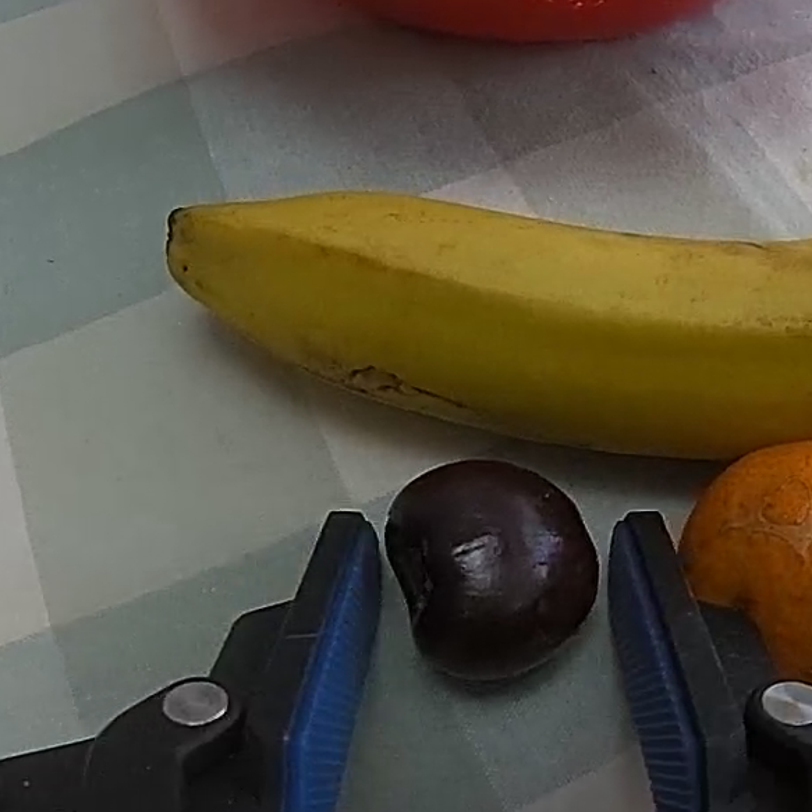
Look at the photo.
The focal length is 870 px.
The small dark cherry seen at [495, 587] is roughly 0.03 m across.
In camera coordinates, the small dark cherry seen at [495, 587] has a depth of 0.11 m.
